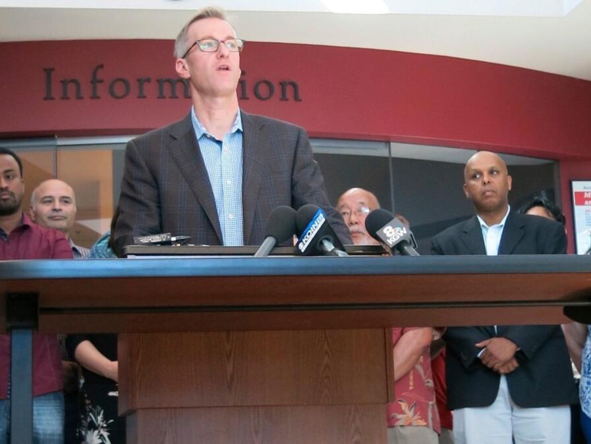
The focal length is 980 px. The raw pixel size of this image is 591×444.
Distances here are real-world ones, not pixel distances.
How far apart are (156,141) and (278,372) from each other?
0.84m

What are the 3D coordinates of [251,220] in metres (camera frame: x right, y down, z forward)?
(-0.11, 0.00, 2.50)

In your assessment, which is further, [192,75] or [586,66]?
[586,66]

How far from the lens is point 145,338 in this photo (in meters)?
2.05

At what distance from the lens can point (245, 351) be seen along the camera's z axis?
6.72ft

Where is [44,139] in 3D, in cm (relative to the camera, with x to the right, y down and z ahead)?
(-186, -61, 721)

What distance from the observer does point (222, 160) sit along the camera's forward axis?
2.61 meters

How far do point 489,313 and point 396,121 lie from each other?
5.71m

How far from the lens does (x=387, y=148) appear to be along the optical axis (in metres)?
7.88

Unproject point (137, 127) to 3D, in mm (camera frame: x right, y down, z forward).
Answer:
(-1167, -694, 7186)

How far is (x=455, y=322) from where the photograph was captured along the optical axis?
7.32ft

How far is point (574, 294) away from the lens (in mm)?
1911

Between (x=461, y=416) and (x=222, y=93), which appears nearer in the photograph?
(x=222, y=93)

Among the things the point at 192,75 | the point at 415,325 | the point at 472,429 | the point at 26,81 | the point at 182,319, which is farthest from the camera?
the point at 26,81

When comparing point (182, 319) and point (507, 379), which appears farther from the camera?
point (507, 379)

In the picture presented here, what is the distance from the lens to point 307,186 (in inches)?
103

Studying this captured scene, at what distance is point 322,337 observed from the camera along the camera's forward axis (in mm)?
2092

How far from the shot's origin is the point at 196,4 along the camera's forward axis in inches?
258

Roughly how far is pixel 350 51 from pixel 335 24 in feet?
1.87

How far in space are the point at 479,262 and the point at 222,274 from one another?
416 mm

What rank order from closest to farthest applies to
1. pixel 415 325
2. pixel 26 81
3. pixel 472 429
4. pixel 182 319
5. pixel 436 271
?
pixel 436 271 → pixel 182 319 → pixel 415 325 → pixel 472 429 → pixel 26 81

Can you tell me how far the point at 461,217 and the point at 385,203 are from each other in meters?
0.75

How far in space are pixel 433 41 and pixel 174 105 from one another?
206 centimetres
